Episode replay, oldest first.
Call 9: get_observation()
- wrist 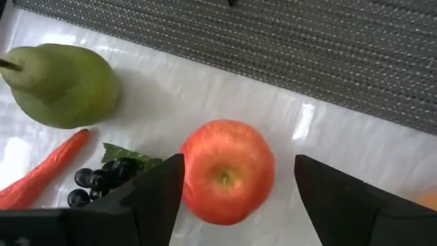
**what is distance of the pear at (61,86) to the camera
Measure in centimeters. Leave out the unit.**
16.3

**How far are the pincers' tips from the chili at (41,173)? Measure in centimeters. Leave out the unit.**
21.5

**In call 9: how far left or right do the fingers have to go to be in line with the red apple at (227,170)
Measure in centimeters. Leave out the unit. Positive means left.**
0.6

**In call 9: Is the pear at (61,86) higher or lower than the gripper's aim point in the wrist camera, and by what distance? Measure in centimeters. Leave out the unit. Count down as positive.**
-2.7

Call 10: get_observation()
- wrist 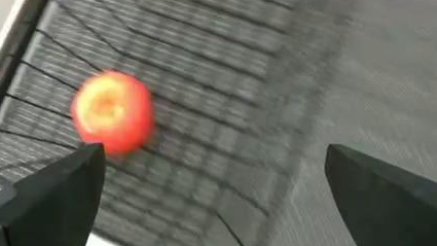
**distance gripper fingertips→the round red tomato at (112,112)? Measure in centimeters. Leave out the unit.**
18.8

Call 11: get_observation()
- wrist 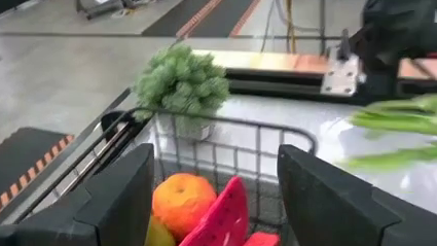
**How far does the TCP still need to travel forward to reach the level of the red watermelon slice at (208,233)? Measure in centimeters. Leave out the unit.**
15.8

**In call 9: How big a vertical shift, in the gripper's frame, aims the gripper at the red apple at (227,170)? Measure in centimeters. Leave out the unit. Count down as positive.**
2.0

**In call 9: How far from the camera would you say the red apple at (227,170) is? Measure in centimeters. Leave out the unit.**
14.1

